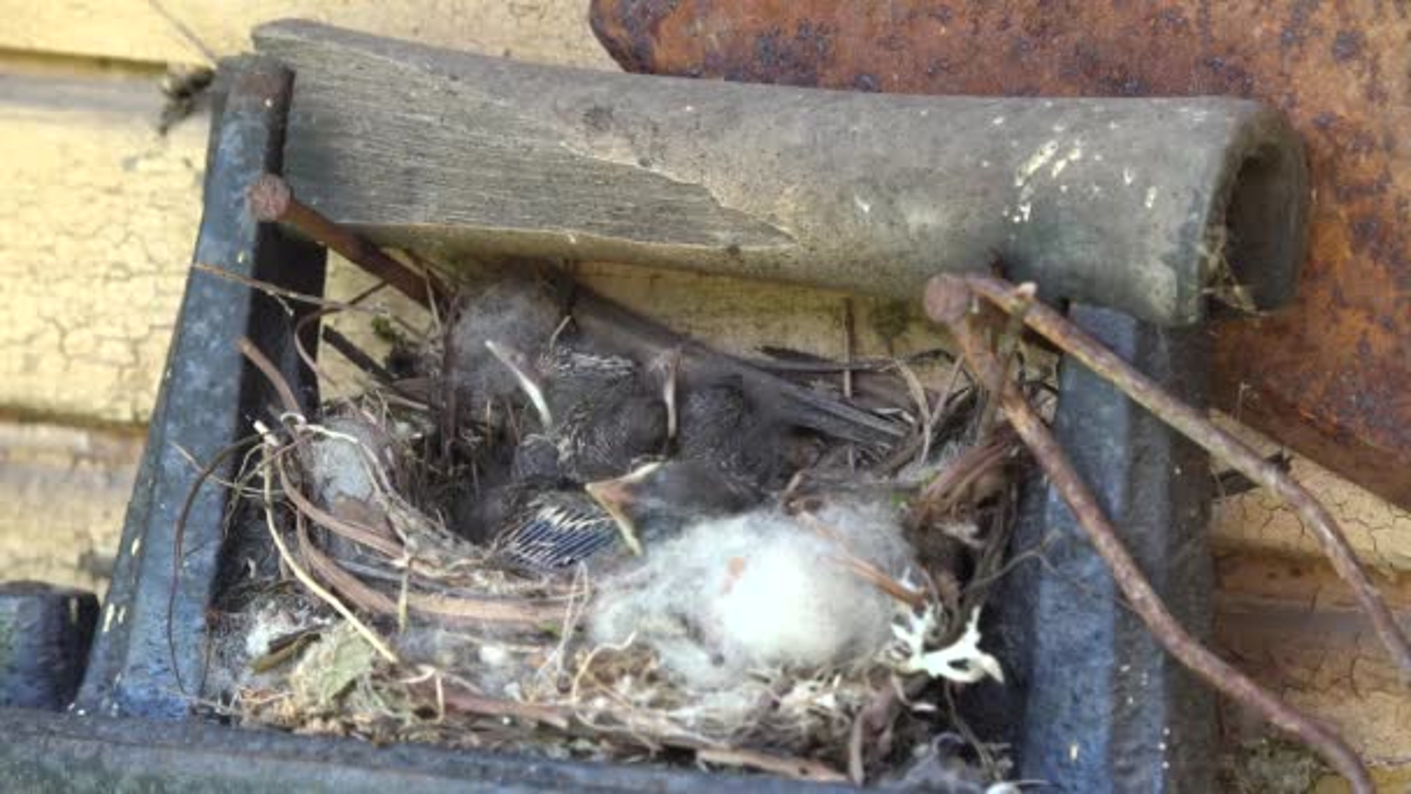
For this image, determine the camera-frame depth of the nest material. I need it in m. roughly 0.434 m
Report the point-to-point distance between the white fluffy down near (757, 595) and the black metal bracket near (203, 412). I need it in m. roughly 0.114 m
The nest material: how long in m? roughly 0.117 m
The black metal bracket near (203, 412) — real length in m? roughly 0.114 m
